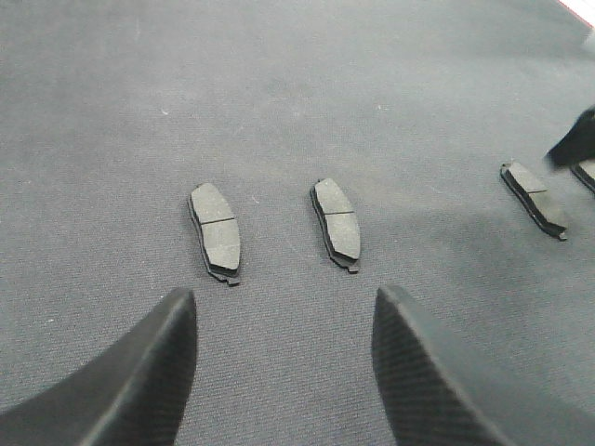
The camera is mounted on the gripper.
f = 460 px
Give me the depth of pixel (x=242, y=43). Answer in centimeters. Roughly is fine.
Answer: About 66 cm
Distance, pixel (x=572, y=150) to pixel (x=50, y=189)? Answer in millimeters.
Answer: About 457 mm
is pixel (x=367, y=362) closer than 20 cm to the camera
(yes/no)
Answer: No
